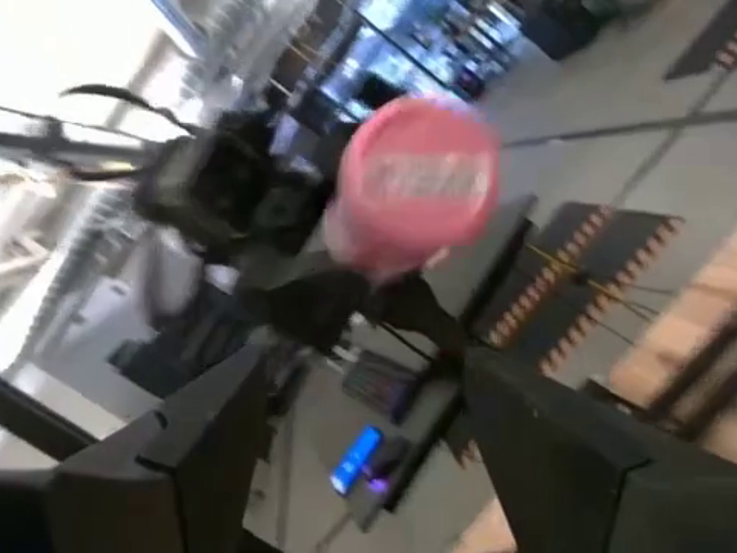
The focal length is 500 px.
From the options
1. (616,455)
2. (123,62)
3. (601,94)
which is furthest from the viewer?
(601,94)

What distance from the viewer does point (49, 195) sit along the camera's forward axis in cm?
393.6

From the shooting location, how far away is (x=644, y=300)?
214.8 centimetres

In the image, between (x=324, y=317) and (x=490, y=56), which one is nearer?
(x=324, y=317)

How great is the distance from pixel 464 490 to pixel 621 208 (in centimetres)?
162.9

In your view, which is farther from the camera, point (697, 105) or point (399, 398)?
point (697, 105)

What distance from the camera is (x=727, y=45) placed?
277.4 cm

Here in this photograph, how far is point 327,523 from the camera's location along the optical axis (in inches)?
124.52

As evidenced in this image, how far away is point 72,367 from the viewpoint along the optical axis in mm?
4585

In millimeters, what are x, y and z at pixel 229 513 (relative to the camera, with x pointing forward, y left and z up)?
(78, 22, -38)

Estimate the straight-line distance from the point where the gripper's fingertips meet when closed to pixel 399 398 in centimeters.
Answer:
104.3

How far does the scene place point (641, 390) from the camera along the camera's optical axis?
73.2 cm

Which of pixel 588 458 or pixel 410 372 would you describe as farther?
pixel 410 372

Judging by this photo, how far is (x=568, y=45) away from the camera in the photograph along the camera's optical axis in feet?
14.888

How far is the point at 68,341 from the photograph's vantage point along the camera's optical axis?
180.42 inches

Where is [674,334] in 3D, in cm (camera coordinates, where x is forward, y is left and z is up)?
(75.0, -43.5, -8.3)

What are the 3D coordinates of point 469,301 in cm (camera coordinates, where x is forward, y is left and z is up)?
(105.1, -20.3, -5.2)

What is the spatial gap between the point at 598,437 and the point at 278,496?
14.426ft

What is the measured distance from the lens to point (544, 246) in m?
3.058

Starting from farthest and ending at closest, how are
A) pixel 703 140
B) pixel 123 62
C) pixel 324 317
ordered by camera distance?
pixel 123 62 > pixel 703 140 > pixel 324 317

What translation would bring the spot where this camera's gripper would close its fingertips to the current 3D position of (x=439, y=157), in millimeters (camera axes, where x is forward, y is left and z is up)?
(24, -18, 51)

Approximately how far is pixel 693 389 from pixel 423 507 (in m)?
2.268

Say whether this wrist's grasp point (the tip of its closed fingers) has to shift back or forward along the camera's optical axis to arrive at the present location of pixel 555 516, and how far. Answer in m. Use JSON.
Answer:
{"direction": "back", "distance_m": 0.034}

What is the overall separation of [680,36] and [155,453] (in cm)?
401.3

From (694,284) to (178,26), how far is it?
3.899 meters

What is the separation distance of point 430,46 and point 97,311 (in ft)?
14.236

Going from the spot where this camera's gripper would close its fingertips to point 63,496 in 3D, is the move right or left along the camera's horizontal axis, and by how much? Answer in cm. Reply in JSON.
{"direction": "left", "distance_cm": 2.3}
